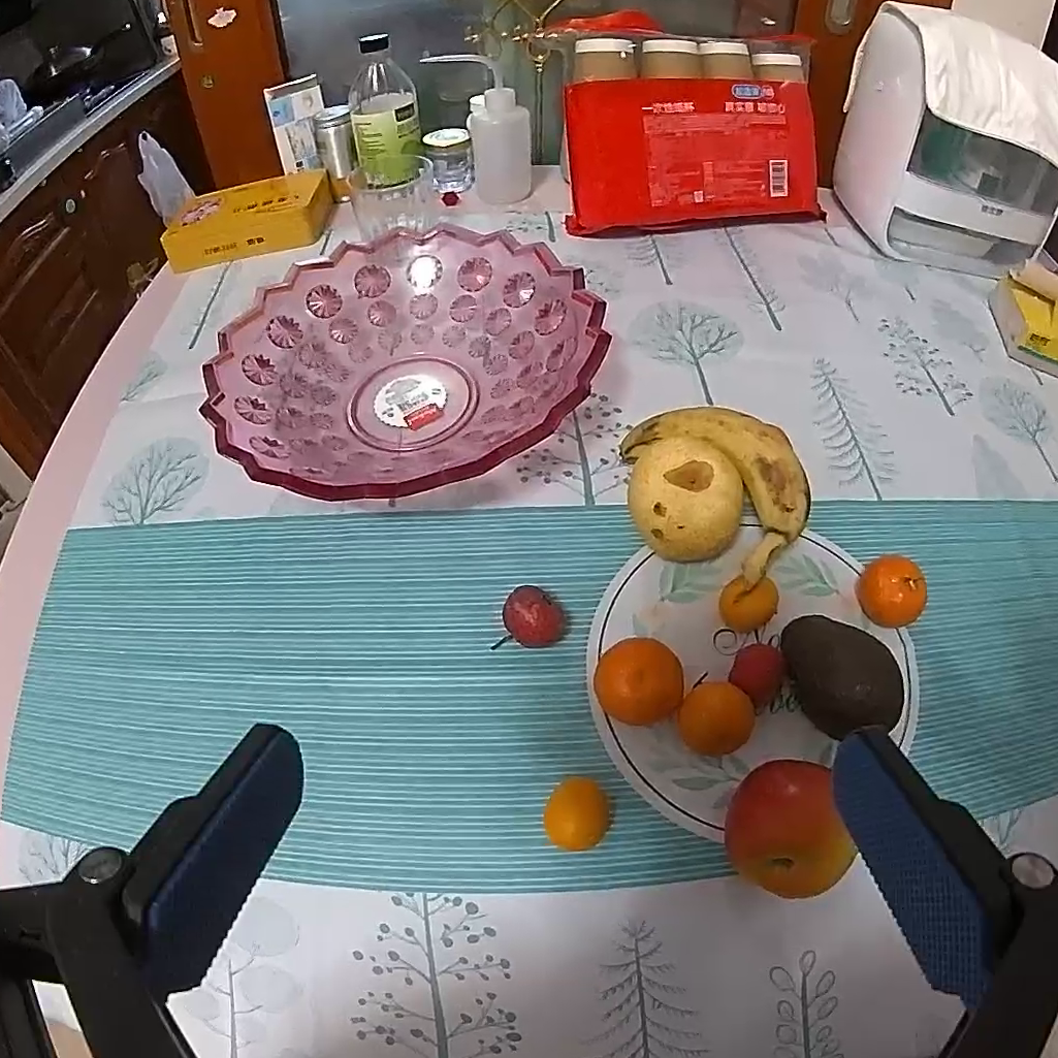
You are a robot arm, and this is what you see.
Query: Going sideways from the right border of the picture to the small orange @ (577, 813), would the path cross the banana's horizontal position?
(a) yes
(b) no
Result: (a) yes
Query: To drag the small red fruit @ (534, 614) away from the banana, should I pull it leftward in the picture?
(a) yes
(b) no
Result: (a) yes
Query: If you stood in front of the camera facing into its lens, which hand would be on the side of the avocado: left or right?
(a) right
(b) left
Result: (b) left
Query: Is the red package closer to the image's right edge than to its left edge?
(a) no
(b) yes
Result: (b) yes
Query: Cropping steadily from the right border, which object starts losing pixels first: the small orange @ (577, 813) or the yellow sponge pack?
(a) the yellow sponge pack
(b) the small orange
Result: (a) the yellow sponge pack
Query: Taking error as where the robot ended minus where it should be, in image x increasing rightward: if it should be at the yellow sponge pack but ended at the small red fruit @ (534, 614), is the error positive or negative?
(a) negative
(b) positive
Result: (a) negative
